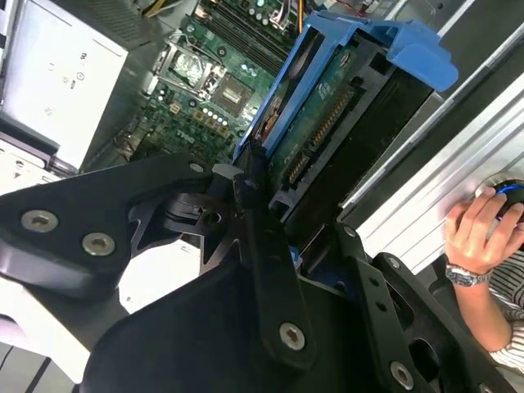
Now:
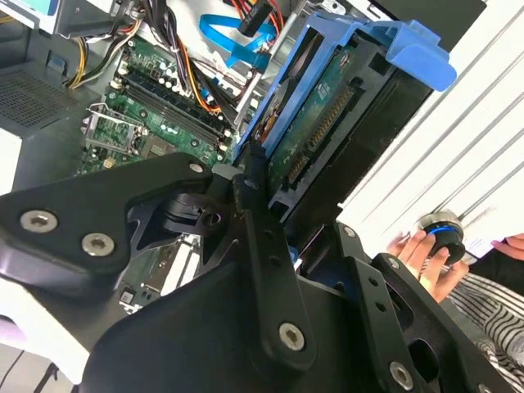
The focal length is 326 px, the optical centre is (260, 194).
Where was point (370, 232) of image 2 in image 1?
[434, 192]
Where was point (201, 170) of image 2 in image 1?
on the gripper
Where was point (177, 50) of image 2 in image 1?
out of view
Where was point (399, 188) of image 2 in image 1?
[471, 145]
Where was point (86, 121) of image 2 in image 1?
[163, 54]
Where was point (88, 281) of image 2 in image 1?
on the gripper
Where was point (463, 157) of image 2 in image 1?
out of view
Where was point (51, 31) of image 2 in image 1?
out of view
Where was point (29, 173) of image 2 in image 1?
[115, 102]
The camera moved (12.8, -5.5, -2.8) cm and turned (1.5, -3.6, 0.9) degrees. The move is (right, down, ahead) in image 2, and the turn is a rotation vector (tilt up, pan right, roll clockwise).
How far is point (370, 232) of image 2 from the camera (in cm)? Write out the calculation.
Match in image 1: (434, 192)
Lens distortion: small
Corrected for the turn = (434, 192) rotated by (-1.5, 3.6, -0.9) degrees = (461, 198)
Parallax in x = 461 - 370 = 91 px
Pixels from centre = 461 - 260 = 201 px
Depth = (focal length × move right - pixels from centre × move ahead) / parallax = (326 × 12.8 - 201 × (-2.8)) / 91 = (4172.8 - (-562.8)) / 91 = 4735.6 / 91 = 52.0 cm
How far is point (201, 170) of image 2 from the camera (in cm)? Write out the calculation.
Match in image 1: it moves with the camera, so can't triangulate
Depth by eye ≈ 11.3 cm
